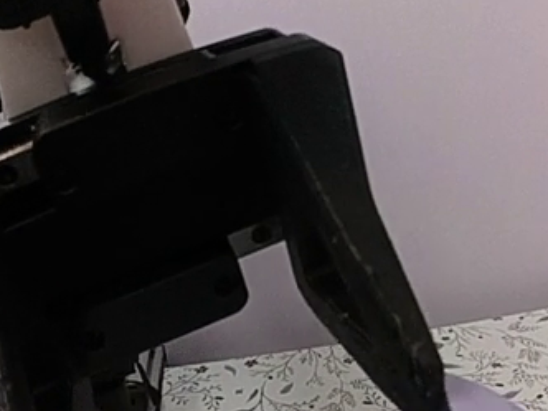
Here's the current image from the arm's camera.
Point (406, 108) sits 737 millimetres from the camera.
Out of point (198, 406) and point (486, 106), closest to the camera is point (198, 406).
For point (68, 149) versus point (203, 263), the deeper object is point (203, 263).
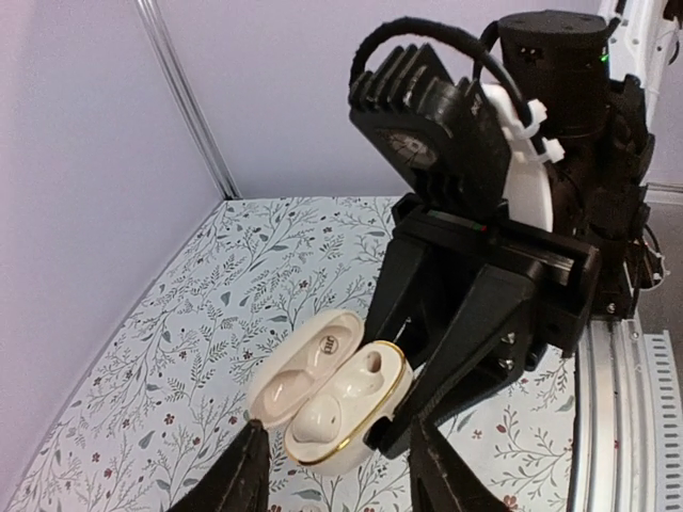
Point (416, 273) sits 143 millimetres from the camera.
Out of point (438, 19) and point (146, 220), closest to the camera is point (438, 19).
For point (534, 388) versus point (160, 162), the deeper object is point (160, 162).
